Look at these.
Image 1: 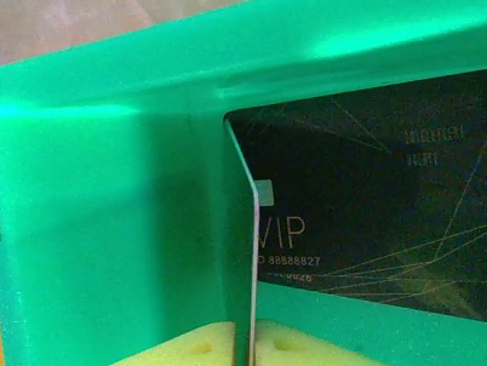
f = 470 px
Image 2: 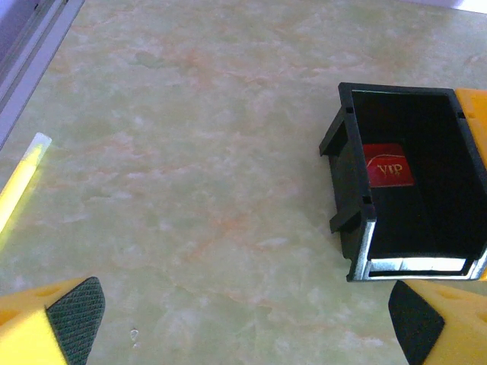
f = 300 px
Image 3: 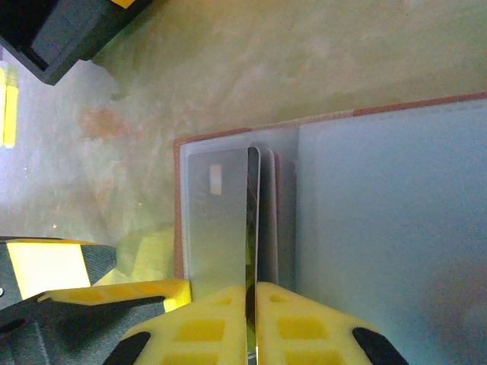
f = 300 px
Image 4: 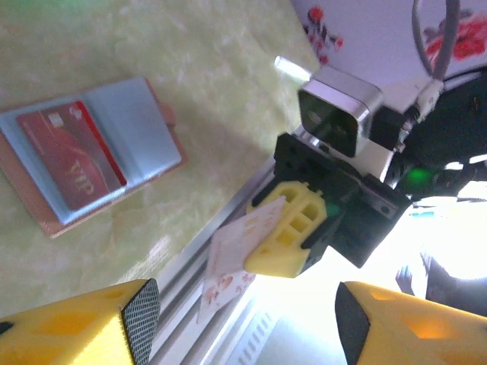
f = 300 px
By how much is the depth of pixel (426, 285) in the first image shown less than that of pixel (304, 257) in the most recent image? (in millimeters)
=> 46 mm
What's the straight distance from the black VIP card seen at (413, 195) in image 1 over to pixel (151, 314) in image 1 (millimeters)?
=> 80 mm
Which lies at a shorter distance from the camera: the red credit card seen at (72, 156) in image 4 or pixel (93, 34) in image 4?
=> The red credit card seen at (72, 156) in image 4
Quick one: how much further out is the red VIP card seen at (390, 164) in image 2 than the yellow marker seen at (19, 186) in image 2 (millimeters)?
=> 48 mm
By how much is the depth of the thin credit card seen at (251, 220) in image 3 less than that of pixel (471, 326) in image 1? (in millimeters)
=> 22 mm
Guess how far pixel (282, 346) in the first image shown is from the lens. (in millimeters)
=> 80 mm
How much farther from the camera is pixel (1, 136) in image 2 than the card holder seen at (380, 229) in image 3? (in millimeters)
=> 243 mm
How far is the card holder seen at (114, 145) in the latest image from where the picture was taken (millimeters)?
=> 279 mm
